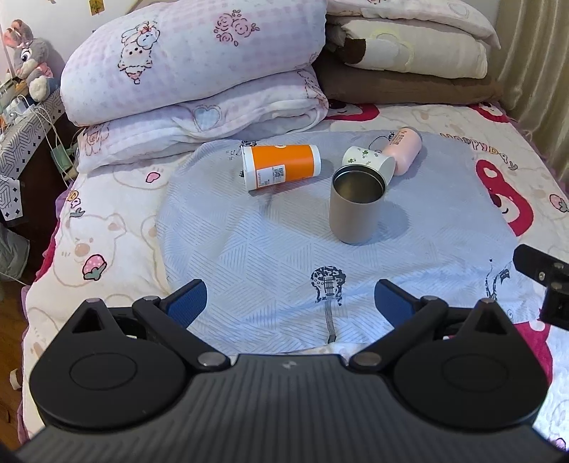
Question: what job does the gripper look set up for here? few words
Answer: Picking up or sorting cups

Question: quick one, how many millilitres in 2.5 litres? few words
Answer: 2500 millilitres

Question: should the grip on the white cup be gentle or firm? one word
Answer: Gentle

Question: Out of the orange cup @ x=281, y=167 and the grey metal cup @ x=355, y=206, which one is the farther away?
Answer: The orange cup

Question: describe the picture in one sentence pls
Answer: A black two-fingered gripper is over a bed where several cup-like objects sit on a spread-out cloth, with folded bedding behind them.

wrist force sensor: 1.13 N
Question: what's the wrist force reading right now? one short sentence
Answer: The wrist force sensor reads 1.13 N.

